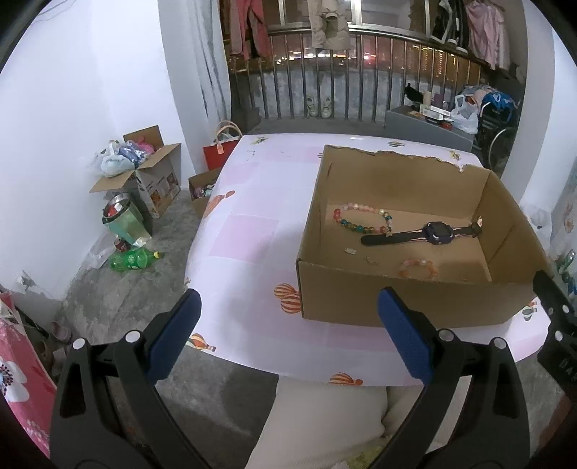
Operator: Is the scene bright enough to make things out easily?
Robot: Yes, it is brightly lit and the main objects are easy to make out.
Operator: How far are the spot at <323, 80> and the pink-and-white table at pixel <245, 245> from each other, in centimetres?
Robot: 221.2 centimeters
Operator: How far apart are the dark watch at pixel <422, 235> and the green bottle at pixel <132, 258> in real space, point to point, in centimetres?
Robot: 110.7 centimeters
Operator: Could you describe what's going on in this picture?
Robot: An open cardboard box holding a watch and bead bracelets sits on a pale pink-and-white table, with dark gripper fingers reaching in from the bottom of the view. Behind the table is a balcony-like area with a metal railing and clothes hanging above it. Another cardboard box and a green bottle are on the grey floor to the left.
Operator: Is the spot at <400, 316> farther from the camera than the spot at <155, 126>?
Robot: no
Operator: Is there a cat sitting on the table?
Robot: No, there is no cat on the table.
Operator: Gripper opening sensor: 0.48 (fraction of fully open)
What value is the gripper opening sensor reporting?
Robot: 0.48 of fully open
